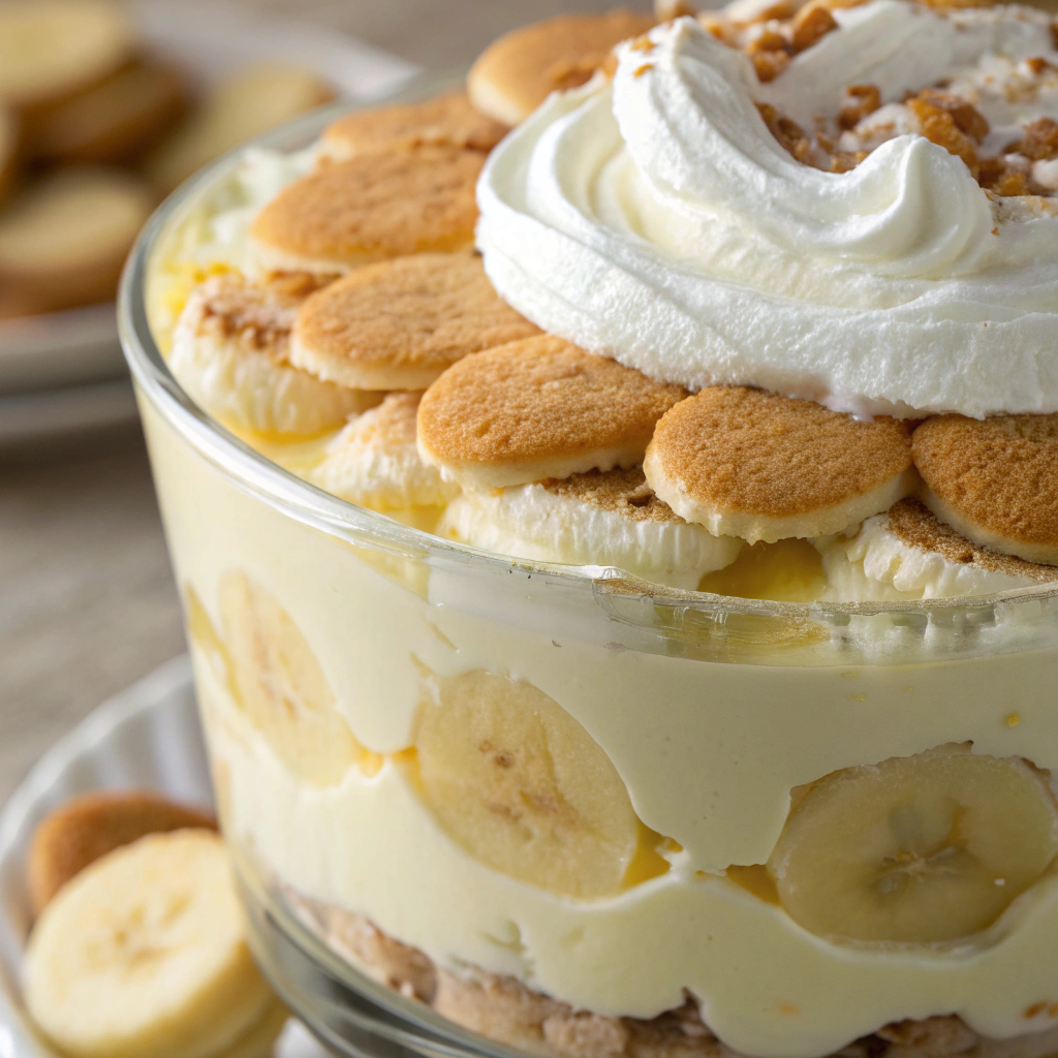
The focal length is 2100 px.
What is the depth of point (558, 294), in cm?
32.7
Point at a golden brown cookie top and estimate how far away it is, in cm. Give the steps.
Pixel: (775, 465)
Endpoints: (648, 456), (910, 473)
Size in pixels = √((910 - 648)² + (473 - 456)²) = 263 px
Actual size ≈ 3.7 cm
Distance = focal length × actual size / size in pixels = 2100 × 3.7 / 263 = 29.5 cm
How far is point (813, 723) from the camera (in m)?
0.290
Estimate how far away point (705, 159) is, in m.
0.332
